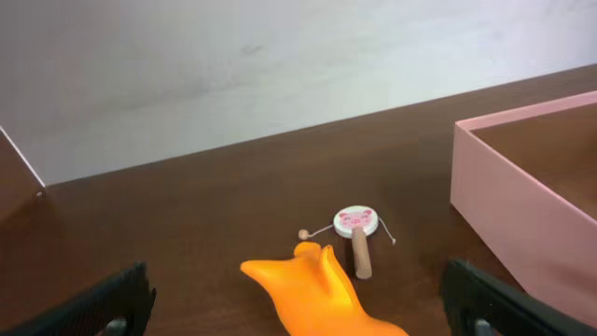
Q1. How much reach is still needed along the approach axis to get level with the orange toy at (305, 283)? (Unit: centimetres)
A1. 9.3 centimetres

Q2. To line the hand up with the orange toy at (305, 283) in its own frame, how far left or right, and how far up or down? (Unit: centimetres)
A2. 0.5 centimetres to the right, then 10.3 centimetres down

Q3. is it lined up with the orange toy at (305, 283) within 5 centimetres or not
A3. no

